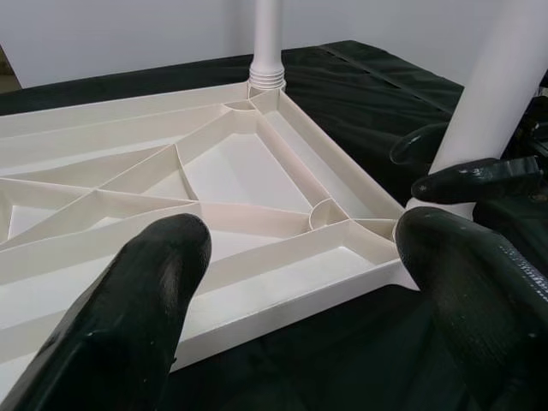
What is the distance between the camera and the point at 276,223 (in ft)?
0.84

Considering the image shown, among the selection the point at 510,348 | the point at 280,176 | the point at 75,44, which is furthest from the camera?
the point at 75,44

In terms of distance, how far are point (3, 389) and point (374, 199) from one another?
25.0 centimetres

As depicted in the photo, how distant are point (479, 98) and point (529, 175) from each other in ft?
0.17

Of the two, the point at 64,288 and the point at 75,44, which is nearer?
the point at 64,288

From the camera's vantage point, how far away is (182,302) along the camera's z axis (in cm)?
7.9

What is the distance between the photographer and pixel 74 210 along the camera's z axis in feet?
0.81

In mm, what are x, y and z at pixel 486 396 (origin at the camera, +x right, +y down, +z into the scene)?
(40, 37, 65)

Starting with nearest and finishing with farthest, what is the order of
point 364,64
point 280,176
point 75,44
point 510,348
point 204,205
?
point 510,348
point 204,205
point 280,176
point 75,44
point 364,64

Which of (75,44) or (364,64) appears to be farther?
(364,64)

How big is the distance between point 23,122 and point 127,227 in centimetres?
18.2

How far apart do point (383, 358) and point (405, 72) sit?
49.2cm

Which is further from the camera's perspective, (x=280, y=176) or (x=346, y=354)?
(x=280, y=176)

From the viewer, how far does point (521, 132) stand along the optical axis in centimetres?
20.4

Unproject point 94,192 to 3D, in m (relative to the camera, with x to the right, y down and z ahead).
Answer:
(-0.136, -0.008, 0.258)

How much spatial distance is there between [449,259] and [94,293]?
0.240ft

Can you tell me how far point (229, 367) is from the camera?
18.9cm

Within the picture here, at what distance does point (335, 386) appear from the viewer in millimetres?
183

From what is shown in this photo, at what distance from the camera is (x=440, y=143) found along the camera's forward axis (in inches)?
9.45

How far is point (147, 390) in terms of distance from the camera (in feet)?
0.21

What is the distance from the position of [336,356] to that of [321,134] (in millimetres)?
209

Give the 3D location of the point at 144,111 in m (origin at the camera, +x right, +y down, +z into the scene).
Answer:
(-0.138, -0.095, 0.359)

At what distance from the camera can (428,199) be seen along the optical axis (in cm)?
20.8
